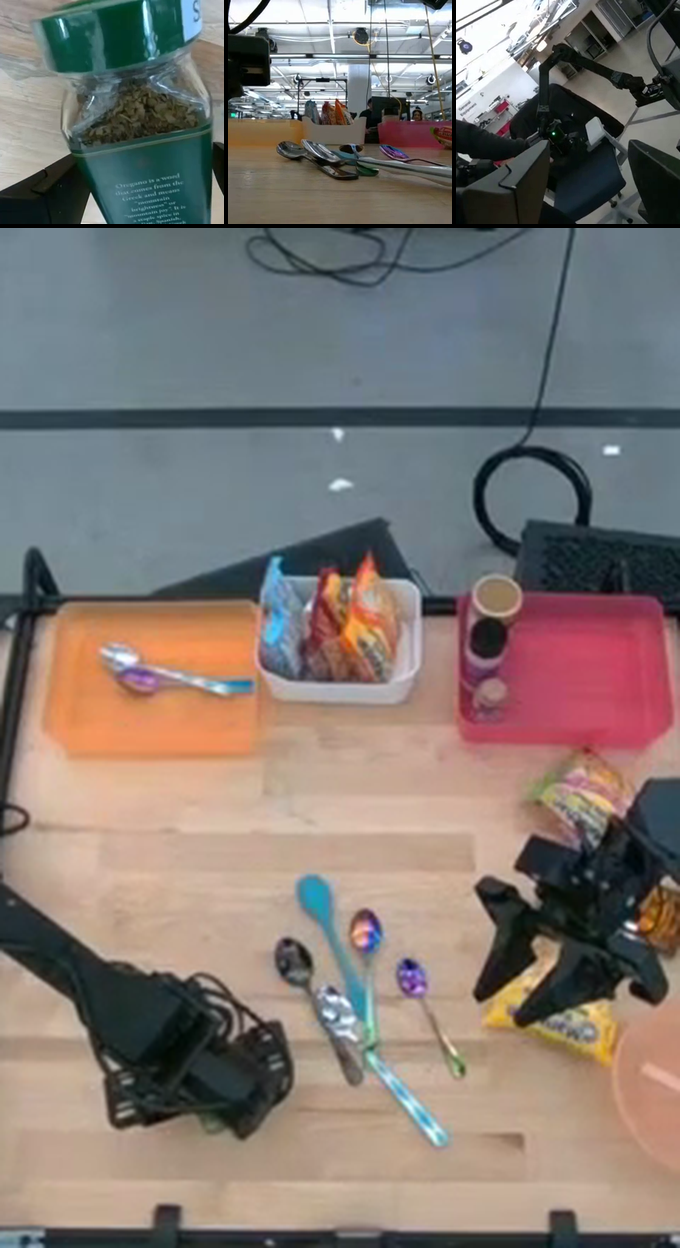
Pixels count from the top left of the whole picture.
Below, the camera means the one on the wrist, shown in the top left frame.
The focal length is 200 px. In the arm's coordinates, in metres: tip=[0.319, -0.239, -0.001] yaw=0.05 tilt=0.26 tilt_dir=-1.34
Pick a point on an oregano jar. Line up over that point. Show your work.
Oregano jar: at (141, 118)
Where the gripper would land: (151, 149)
Error right in the image ≈ -0.009 m
Error up in the image ≈ 0.041 m
Image right, in the arm's axes = (cos(yaw), sin(yaw)) = (cos(0.05), sin(0.05)) = (0.999, 0.050)
Image up, in the arm's axes = (-sin(yaw), cos(yaw)) = (-0.050, 0.999)
Move = error right × image right + error up × image up = -0.009 × (0.999, 0.050) + 0.041 × (-0.050, 0.999) = (-0.011, 0.041) m
Goal = tip + move = (0.319, -0.239) + (-0.011, 0.041) = (0.308, -0.198) m
Distance to move = √((-0.011)² + 0.041²) = 0.042 m
Lined up before moving (within 0.02 m)? 0.042 ≥ 0.02, so no
